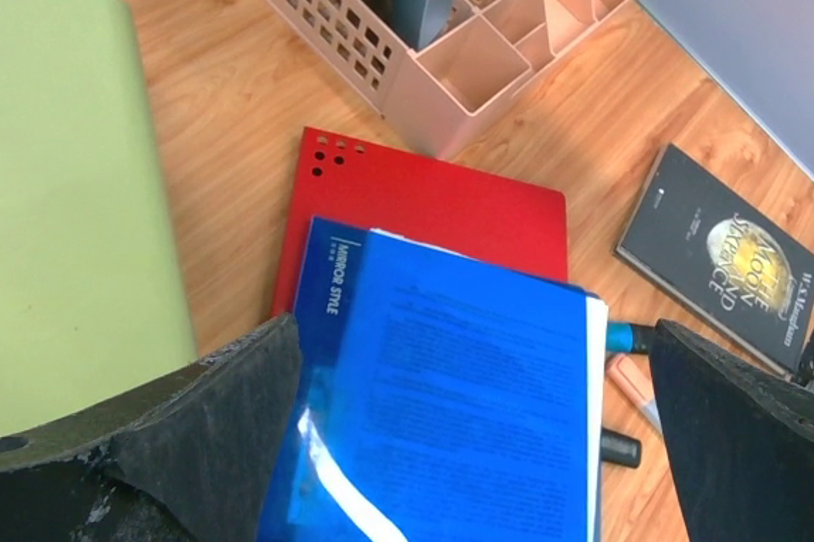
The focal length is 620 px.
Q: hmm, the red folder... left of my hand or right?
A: To grasp the red folder, the jaws have to slide left.
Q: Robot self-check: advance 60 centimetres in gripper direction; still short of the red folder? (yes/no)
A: no
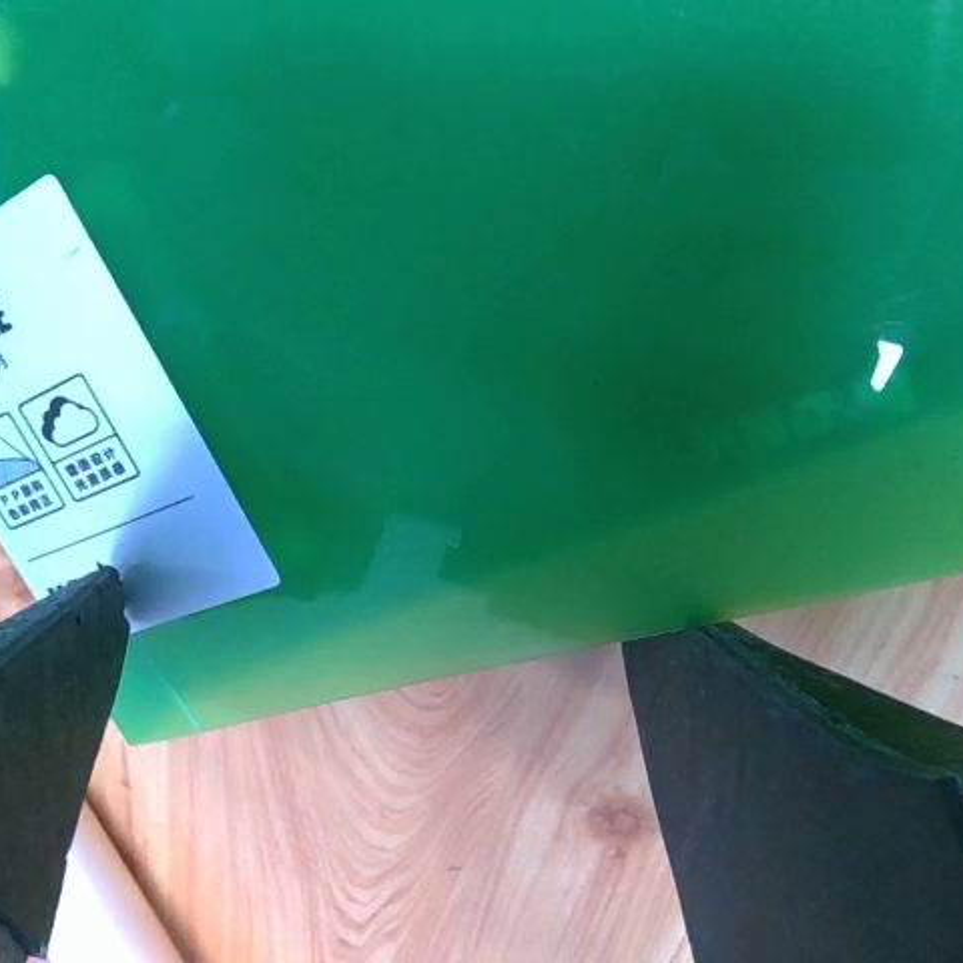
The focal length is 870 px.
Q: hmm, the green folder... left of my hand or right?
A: To grasp the green folder, the jaws have to slide right.
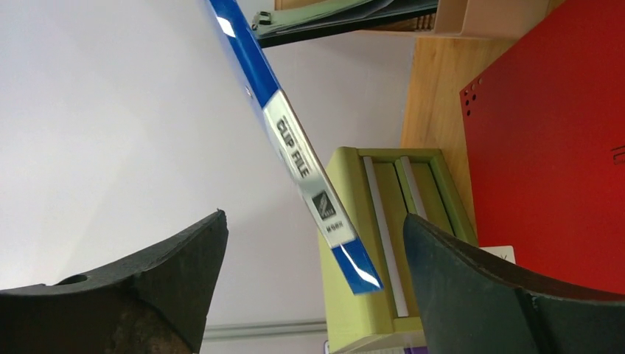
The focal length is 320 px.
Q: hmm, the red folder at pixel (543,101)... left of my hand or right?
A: To grasp the red folder, the jaws have to slide right.
